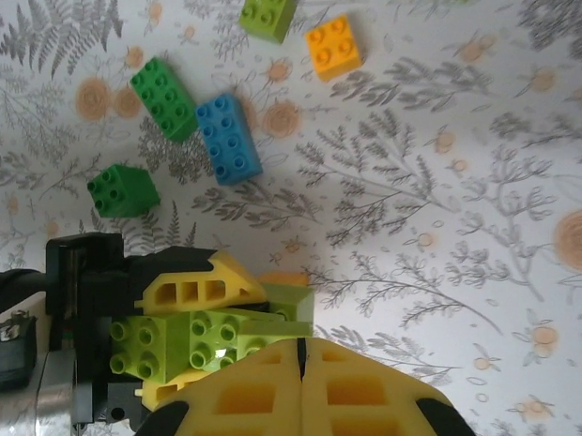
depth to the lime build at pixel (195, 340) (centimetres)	18.4
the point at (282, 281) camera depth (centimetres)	27.1
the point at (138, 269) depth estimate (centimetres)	17.1
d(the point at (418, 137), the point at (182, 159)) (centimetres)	18.9
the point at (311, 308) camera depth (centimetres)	22.8
